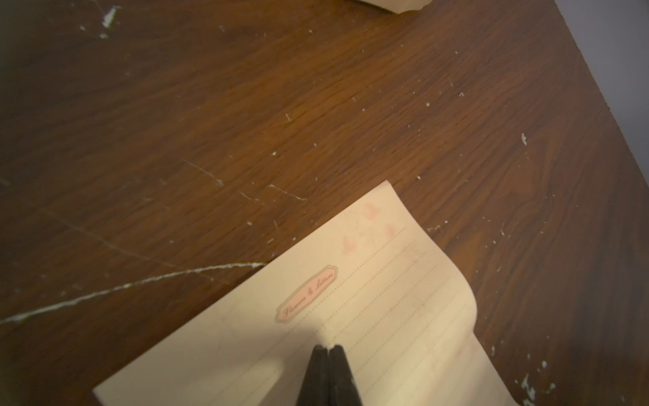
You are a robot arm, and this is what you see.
distance from camera to the pink label near column 307, row 294? [centimetres]
About 9.8 cm
Which is more close to camera, the point at column 236, row 83 or the point at column 153, row 362?
The point at column 153, row 362
Taking 5.7 cm as the threshold, is the point at column 133, row 152 beyond it from the camera?
Yes
I need to know which of the point at column 560, row 218 and the point at column 416, row 201 is farther from the camera.
The point at column 560, row 218
Depth order question: does the point at column 205, row 150 come after the point at column 370, row 30 going away from the camera?
No
Tell me the distance between the point at column 236, row 83 and the pink label near column 307, row 294. [centimetres]
About 9.4 cm
Based on this photo, what's the distance between the point at column 153, row 362 and the point at column 133, row 152? [centimetres]
About 6.9 cm
